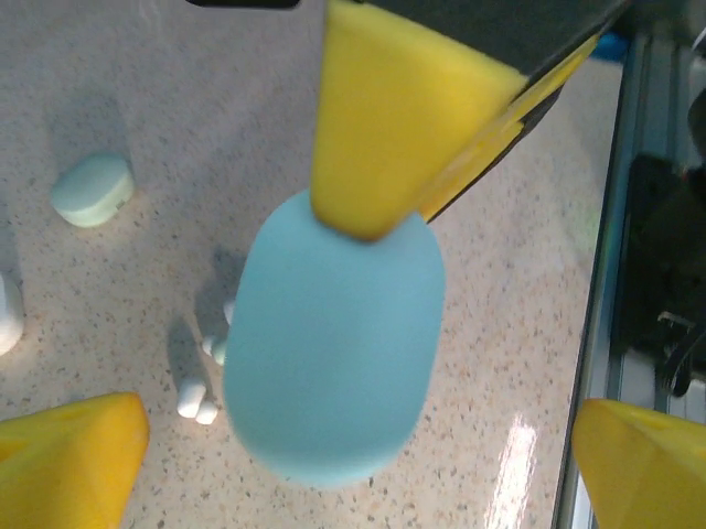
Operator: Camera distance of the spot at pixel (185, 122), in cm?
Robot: about 37.3 cm
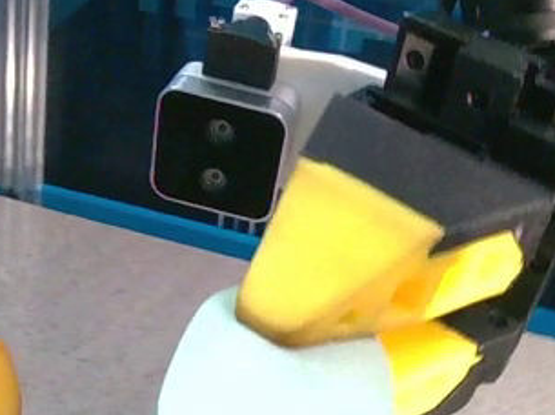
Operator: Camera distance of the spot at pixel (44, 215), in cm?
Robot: about 76.0 cm
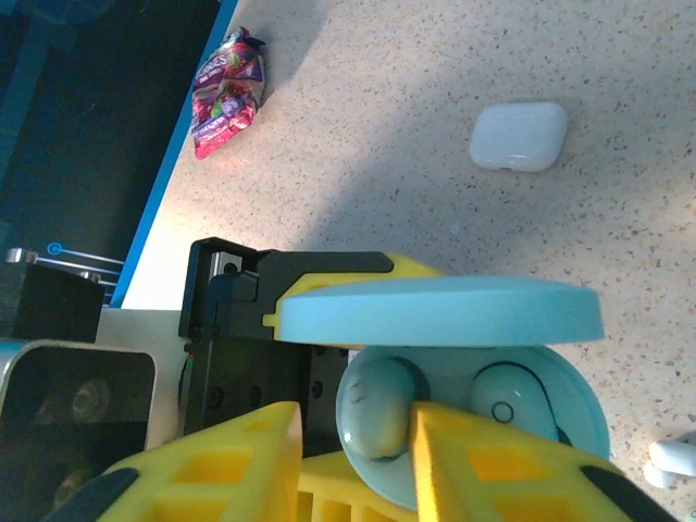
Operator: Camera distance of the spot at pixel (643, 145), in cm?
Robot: about 24.3 cm
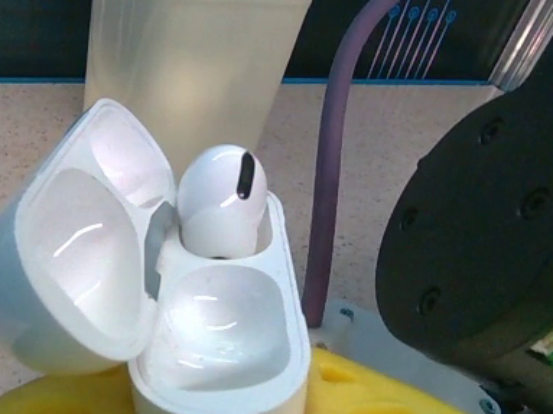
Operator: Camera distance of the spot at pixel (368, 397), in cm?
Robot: about 7.3 cm
